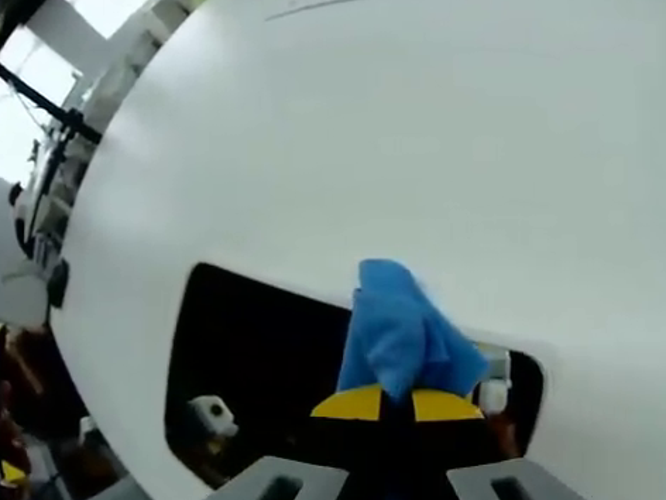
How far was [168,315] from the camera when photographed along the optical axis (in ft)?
0.695

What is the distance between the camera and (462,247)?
0.136m

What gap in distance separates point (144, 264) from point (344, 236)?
8.20 inches

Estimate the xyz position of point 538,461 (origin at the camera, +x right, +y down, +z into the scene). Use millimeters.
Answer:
(92, 102, 89)

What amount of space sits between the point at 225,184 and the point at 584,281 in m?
0.246

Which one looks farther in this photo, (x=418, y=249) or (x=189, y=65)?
(x=189, y=65)

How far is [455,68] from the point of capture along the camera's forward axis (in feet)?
0.553

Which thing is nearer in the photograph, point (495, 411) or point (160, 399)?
point (495, 411)

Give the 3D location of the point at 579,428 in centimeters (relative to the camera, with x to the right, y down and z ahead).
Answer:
(11.2, 8.7, 8.5)

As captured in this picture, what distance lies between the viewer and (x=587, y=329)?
98 mm

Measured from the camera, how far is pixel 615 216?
103 mm

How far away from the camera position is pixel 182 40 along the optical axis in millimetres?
474

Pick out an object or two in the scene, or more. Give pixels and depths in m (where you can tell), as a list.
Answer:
- mirror (267, 345)
- bunched blue cloth (400, 332): 0.103 m

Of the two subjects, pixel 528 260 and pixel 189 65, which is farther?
pixel 189 65

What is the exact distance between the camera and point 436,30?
0.616ft

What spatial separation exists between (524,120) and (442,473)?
18.1 centimetres

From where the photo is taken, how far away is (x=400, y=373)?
96 mm

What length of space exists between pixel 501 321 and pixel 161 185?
1.039ft
